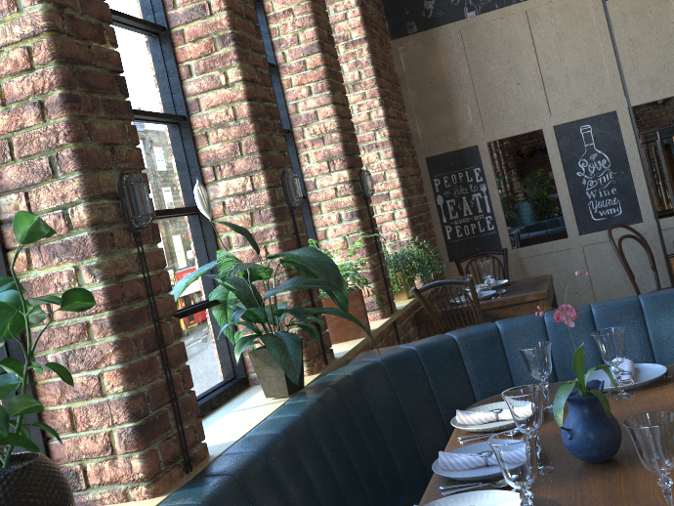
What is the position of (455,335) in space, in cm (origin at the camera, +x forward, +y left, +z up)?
(331, -45, -31)

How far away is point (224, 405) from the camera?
2.91 m

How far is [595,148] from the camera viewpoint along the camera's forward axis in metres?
5.87

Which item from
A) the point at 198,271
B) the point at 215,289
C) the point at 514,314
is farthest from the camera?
the point at 514,314

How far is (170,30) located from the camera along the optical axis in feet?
10.3

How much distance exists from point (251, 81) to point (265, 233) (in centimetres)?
57

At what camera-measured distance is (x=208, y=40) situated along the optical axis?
3103mm

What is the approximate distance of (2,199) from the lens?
6.52 feet

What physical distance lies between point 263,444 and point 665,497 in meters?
0.99

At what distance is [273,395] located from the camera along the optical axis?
2810 millimetres

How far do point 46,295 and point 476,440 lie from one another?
123cm

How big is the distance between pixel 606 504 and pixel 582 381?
33cm

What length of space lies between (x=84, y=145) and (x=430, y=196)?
4392mm

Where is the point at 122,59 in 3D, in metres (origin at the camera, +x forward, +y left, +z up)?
(2.84, 0.72, 0.65)

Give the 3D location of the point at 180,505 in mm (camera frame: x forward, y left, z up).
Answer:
(1850, 333, -536)

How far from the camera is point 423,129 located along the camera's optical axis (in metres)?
6.16

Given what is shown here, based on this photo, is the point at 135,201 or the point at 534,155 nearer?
the point at 135,201

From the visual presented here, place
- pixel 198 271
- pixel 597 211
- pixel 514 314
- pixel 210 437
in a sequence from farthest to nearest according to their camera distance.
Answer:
pixel 597 211 → pixel 514 314 → pixel 198 271 → pixel 210 437

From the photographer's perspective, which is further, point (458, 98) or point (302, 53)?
point (458, 98)

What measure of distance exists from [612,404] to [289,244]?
126 cm

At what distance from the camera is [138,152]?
7.21 ft

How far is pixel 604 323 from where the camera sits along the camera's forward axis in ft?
10.5

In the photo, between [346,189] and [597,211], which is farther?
[597,211]
